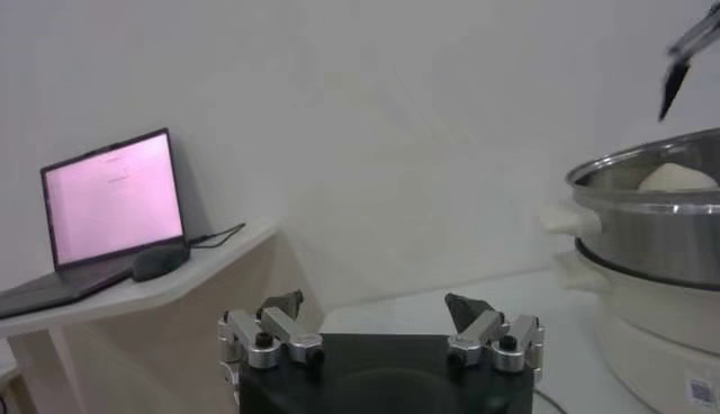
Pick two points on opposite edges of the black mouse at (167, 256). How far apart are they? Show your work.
True span ≈ 9.4 cm
Endpoints: (133, 271), (188, 248)
Span in pixels = sqrt((188 - 133)^2 + (271 - 248)^2) = 60 px
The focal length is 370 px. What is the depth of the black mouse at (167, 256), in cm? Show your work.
Distance = focal length * true span / span in pixels = 370 * 9.4 / 60 = 58.0 cm
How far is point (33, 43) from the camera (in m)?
0.81
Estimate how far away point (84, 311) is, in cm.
47.7
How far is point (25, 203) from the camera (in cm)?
89.1
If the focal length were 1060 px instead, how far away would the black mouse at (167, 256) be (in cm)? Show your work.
Distance = focal length * true span / span in pixels = 1060 * 9.4 / 60 = 166.1 cm
